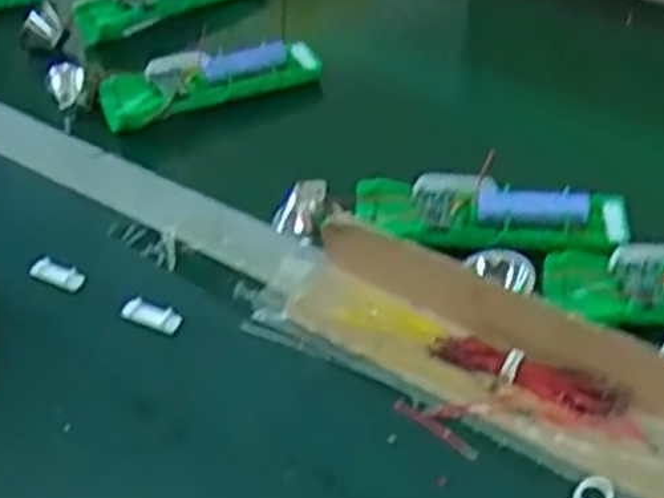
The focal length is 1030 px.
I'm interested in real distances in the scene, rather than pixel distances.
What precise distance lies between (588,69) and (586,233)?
0.48 m

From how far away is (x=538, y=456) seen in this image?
51.9 cm

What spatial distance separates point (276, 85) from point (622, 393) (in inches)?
16.16

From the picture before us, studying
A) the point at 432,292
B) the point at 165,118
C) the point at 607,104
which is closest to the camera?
the point at 432,292

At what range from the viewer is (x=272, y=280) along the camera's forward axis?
63.2 cm

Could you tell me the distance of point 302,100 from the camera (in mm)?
836

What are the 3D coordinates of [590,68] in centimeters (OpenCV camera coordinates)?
(26.1, -18.2, 107.1)

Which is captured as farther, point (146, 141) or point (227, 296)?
point (146, 141)

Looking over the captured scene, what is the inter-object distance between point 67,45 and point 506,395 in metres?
0.54

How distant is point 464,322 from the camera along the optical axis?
0.57m

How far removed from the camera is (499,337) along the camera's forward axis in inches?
22.01

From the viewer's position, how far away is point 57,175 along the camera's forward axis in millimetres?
688

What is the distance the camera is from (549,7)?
40.75 inches

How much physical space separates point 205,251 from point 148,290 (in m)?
0.05

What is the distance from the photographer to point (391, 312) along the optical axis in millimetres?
594

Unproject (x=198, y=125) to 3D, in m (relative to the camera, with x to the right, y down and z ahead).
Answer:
(-0.105, -0.097, 0.812)

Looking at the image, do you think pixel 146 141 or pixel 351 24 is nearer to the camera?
pixel 146 141

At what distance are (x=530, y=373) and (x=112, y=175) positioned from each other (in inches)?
12.60

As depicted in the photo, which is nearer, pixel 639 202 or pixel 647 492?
pixel 647 492

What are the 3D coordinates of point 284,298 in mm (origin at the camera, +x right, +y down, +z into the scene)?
(-28, 30, 620)

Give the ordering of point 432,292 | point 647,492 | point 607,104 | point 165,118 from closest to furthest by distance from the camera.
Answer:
point 647,492 → point 432,292 → point 165,118 → point 607,104

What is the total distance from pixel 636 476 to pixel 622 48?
2.154 ft

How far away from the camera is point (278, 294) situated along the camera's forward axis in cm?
62.3
